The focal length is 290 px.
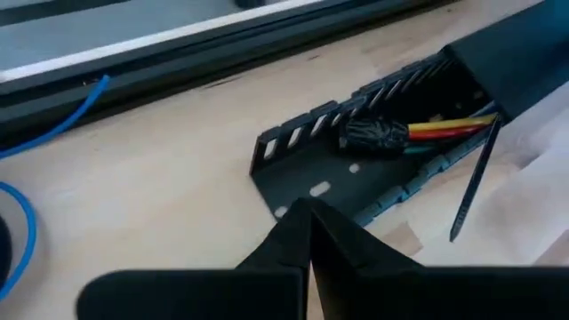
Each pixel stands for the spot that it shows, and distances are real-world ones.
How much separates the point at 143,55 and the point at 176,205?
0.262 feet

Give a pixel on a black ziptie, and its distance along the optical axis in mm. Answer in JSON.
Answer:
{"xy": [469, 185], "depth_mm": 177}

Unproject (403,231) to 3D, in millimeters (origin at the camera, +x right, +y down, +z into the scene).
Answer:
(63, 37, 156)

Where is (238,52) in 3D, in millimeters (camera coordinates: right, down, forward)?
(-27, -63, 162)

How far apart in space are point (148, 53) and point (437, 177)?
0.18 metres

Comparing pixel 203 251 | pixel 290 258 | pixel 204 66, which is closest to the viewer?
pixel 290 258

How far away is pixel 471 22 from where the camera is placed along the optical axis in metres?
0.24

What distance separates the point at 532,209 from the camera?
18.1 centimetres

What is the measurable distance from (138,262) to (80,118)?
0.250ft

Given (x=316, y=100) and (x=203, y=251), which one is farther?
(x=316, y=100)

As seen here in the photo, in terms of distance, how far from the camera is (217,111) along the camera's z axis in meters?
0.16

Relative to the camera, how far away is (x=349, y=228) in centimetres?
7.8

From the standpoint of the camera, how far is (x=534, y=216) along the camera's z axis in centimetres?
18.0

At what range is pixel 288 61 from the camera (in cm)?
17.9

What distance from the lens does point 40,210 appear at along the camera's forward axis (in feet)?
0.40

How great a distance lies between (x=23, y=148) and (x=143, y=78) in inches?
2.41

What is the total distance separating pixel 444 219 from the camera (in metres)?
0.16

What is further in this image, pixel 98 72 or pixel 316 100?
pixel 316 100
